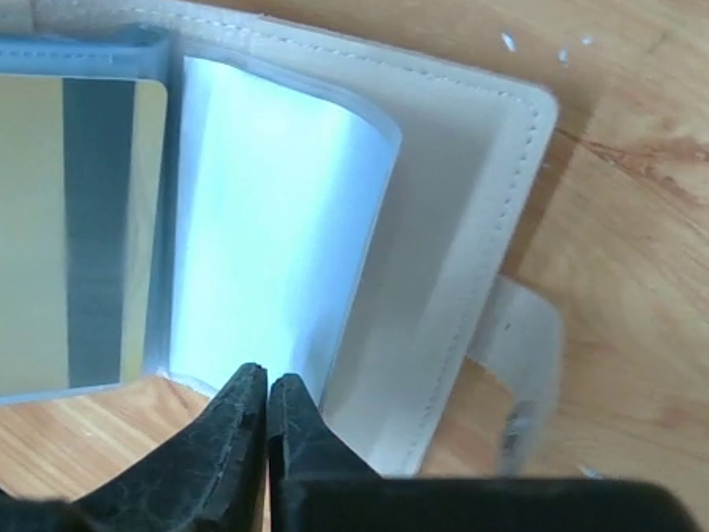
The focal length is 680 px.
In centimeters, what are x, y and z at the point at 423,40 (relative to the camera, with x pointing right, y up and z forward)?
(1.4, 4.6, 14.4)

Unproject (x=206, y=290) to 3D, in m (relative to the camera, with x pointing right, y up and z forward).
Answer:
(-0.033, -0.006, 0.151)

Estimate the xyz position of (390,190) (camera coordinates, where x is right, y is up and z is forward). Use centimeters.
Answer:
(0.7, 1.6, 15.0)

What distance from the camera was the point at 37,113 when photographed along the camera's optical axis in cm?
12.1

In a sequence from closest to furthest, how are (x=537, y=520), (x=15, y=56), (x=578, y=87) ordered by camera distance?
1. (x=537, y=520)
2. (x=15, y=56)
3. (x=578, y=87)

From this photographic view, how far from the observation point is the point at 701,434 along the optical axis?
14.3 centimetres

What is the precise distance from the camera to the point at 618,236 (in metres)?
0.140

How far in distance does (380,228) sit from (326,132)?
37mm

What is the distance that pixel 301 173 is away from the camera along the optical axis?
0.415 feet

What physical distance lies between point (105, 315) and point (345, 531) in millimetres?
131

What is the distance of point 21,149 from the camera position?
4.85 inches

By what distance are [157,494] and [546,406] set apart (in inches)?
3.96

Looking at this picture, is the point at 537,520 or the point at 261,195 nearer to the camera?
the point at 537,520

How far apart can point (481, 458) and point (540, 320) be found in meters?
0.038

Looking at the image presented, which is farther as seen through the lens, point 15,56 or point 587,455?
point 587,455

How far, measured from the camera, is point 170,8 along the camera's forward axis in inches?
5.56

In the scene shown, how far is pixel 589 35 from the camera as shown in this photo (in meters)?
0.133

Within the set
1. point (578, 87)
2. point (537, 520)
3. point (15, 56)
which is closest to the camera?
point (537, 520)

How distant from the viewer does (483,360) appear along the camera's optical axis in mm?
156

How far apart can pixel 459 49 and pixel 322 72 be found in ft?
0.094

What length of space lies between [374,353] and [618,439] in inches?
2.22

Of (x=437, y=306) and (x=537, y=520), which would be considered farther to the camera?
(x=437, y=306)

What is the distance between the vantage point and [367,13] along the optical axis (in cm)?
14.7
